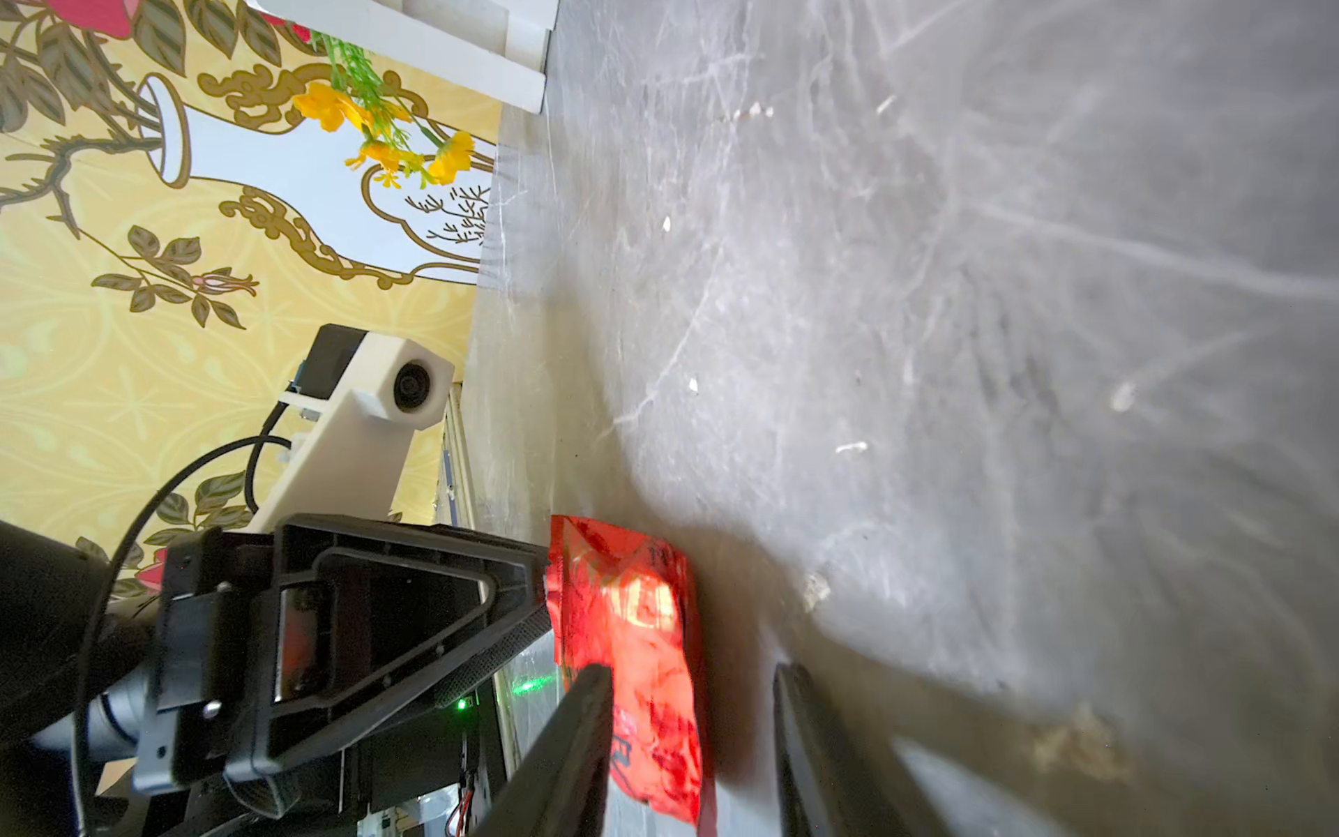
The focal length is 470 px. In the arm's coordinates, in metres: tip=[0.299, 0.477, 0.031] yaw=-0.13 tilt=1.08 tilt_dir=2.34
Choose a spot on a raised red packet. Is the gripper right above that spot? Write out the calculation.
Raised red packet: at (623, 602)
Going straight down, the gripper lands at: (770, 664)
Offset right in the image ≈ -0.028 m
Offset up in the image ≈ 0.011 m
Image right, in the arm's axes = (cos(yaw), sin(yaw)) = (cos(-0.13), sin(-0.13)) = (0.992, -0.130)
Image up, in the arm's axes = (-sin(yaw), cos(yaw)) = (0.130, 0.992)
Move = offset right × image right + offset up × image up = -0.028 × (0.992, -0.130) + 0.011 × (0.130, 0.992) = (-0.026, 0.015) m
Goal = tip + move = (0.299, 0.477) + (-0.026, 0.015) = (0.273, 0.492) m
Distance to move = √((-0.026)² + 0.015²) = 0.030 m
Lined up (within 0.02 m)? 0.030 ≥ 0.02, so no
